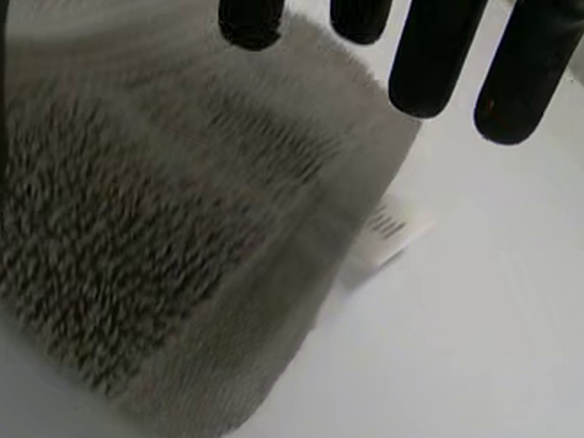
1. Given the spot at pixel column 77, row 307 and the spot at pixel column 378, row 403, return the one farther from the camera.
the spot at pixel column 378, row 403
2. What's the depth of the spot at pixel column 363, row 297 in this frame, in m? A rough figure will do.
0.22 m
3. Work out how far the spot at pixel column 4, row 396 is from the camera's viewpoint. (in m) A rough figure will do.
0.13 m
4. Say the depth of the spot at pixel column 561, row 261. (in m) A rough figure will do.
0.34 m
5. distance from camera to the spot at pixel column 276, row 408, in m? A rough figure will do.
0.17 m
6. Under 0.09 m from the camera, the spot at pixel column 332, row 305? Yes or no?
no
7. Could you tell me how far apart the spot at pixel column 276, row 408 and the spot at pixel column 4, row 396 really are, in m? A rough figure will do.
0.07 m
